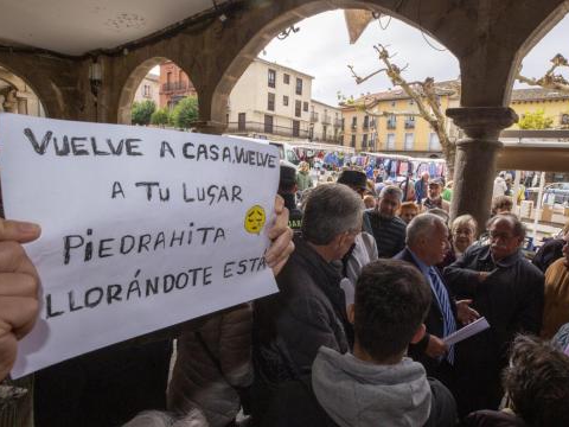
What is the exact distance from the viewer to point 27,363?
701mm

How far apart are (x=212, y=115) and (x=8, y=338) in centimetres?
514

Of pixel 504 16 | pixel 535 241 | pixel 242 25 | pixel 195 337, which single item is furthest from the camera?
pixel 535 241

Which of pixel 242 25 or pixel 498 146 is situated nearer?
pixel 498 146

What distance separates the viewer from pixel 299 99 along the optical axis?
4629cm

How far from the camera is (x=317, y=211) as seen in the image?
63.5 inches

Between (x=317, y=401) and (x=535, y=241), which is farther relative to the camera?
(x=535, y=241)

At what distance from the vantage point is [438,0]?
10.3 ft

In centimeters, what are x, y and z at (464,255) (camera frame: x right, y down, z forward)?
(140, 33, 271)

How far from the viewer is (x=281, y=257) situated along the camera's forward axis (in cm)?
121

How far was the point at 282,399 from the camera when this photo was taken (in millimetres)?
1115

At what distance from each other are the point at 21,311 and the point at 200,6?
17.9ft

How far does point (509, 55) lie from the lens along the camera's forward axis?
2.75 metres

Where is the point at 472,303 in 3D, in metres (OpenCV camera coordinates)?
(1.28, 0.61, 2.35)

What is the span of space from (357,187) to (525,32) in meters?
1.92

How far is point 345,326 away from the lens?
1.81 metres

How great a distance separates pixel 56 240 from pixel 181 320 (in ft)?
1.14

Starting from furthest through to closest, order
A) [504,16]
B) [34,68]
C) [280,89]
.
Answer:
[280,89]
[34,68]
[504,16]

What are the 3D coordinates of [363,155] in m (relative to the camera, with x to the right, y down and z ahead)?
(4.82, -3.48, 21.59)

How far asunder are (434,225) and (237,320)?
1.34 metres

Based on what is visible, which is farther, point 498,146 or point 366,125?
point 366,125

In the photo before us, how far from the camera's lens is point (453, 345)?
7.31 feet

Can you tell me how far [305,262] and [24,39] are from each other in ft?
26.7
